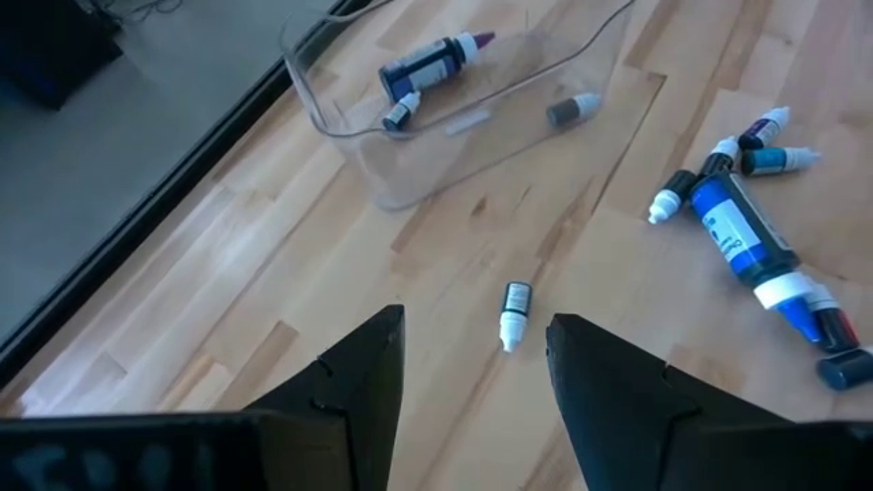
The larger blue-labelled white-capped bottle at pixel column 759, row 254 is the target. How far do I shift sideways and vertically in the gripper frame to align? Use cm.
right 19.1, down 4.2
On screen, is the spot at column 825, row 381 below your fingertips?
yes
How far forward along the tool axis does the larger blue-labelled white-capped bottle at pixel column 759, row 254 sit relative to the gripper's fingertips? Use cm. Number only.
16.4
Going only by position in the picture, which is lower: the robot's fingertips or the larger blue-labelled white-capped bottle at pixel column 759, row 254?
the robot's fingertips
